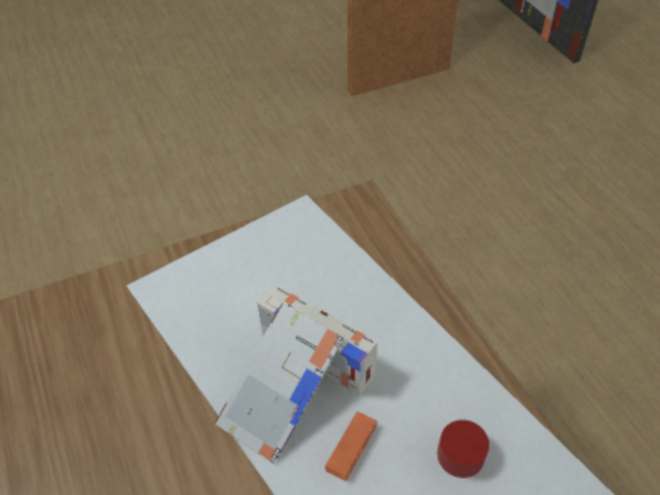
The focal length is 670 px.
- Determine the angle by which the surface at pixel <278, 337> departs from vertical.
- ~59°
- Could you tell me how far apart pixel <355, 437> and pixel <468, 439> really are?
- ~114 mm
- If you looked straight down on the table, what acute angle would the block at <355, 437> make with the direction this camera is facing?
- ~31°
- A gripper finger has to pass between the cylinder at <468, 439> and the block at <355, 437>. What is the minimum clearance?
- ~67 mm
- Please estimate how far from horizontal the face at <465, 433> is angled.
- ~0°
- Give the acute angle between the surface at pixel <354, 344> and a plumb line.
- ~90°
